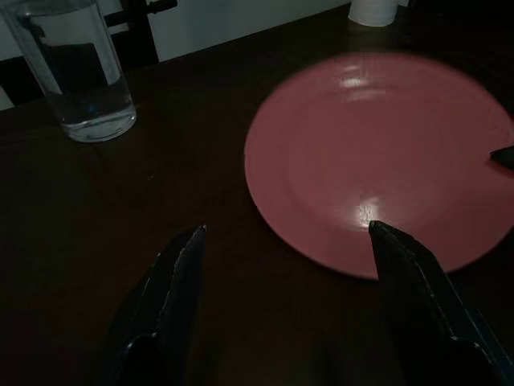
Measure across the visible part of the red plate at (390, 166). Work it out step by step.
Physical span ≈ 19.3 cm
Edge pixels: (245, 166), (495, 166)
Span in pixels = 495 - 245 = 250 px
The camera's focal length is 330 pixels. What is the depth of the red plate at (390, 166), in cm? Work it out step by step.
Distance from the camera = focal length * physical span / span in pixels = 330 * 19.3 / 250 = 25.5 cm
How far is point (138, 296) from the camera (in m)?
0.074
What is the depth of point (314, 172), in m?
0.262
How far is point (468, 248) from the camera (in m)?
0.198
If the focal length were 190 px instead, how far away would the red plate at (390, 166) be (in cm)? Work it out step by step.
Distance from the camera = focal length * physical span / span in pixels = 190 * 19.3 / 250 = 14.7 cm
